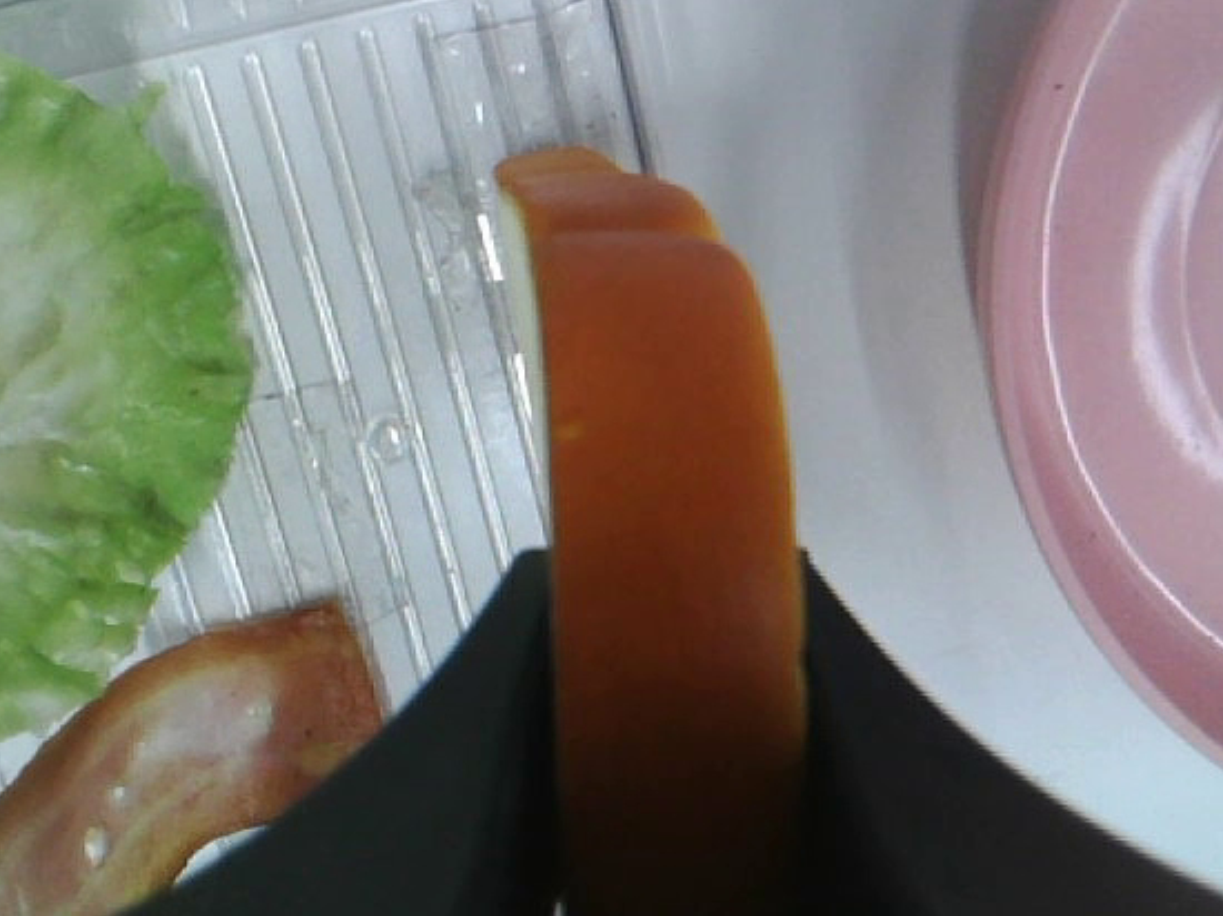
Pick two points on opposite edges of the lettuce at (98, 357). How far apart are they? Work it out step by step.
Real size ~ 10.3 cm
Endpoints: (98, 105), (98, 690)
Size in the image = 690 - 105 = 585 px
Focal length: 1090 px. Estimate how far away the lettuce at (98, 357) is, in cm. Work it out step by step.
Depth = focal length * real size / size in the image = 1090 * 10.3 / 585 = 19.2 cm
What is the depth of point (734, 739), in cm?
8.1
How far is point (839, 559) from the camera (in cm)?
22.1
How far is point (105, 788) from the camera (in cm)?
20.7
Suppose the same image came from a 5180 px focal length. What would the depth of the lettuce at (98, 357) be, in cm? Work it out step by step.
Depth = focal length * real size / size in the image = 5180 * 10.3 / 585 = 91.2 cm
